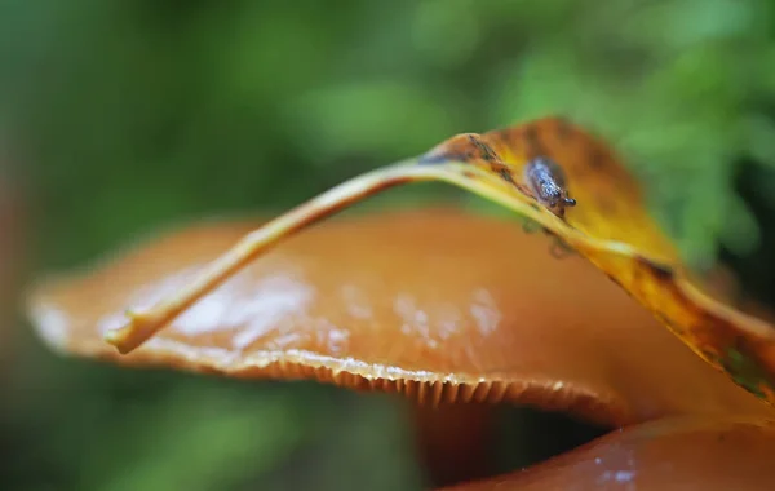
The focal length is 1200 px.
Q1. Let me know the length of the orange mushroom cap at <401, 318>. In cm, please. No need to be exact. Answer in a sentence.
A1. It comes to about 4 cm.

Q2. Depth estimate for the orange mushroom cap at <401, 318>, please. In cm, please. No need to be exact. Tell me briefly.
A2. 7 cm.

